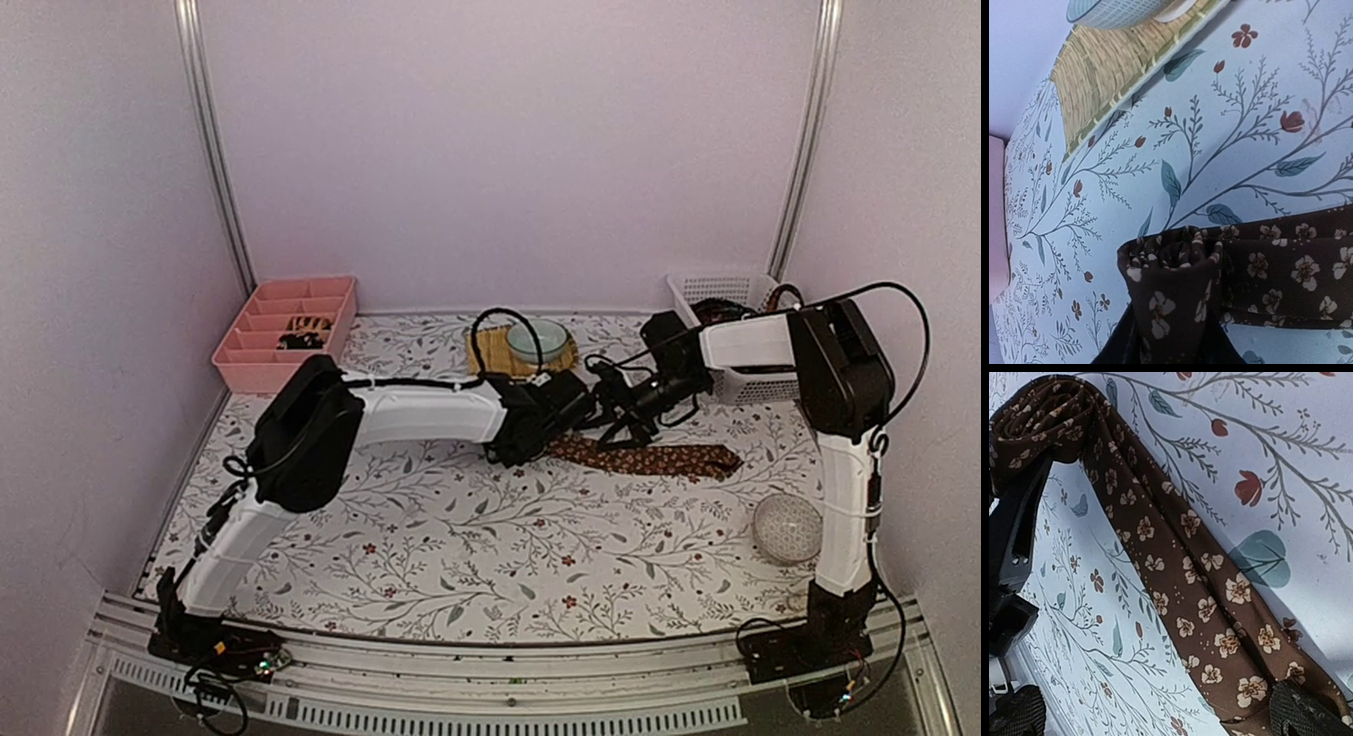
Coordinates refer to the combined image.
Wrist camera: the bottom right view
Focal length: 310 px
From the lens, the point at (1301, 565) is about 4in away.
The distance between the lens and the point at (1125, 409) is 6in.
Seen from the camera, of the roll @ (1043, 407) and the point at (1060, 644) the further one is the point at (1060, 644).
From where the picture was taken, the point at (1088, 733) is about 12in away.
